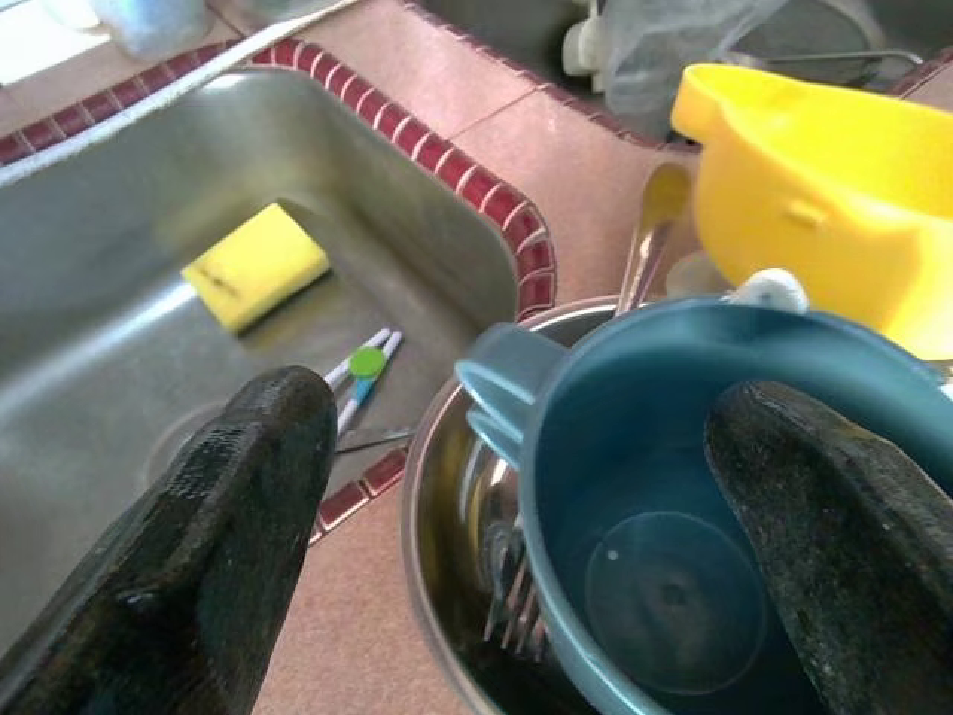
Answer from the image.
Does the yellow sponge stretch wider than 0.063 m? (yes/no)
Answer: yes
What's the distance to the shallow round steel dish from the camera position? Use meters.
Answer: The shallow round steel dish lies at roughly 0.18 m from the camera.
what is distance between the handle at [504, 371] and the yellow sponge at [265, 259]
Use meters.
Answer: The actual distance between the handle at [504, 371] and the yellow sponge at [265, 259] is close to 0.36 m.
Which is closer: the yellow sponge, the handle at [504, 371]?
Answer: Looking at the yellow sponge and the handle at [504, 371], what sits nearer the lens is the handle.
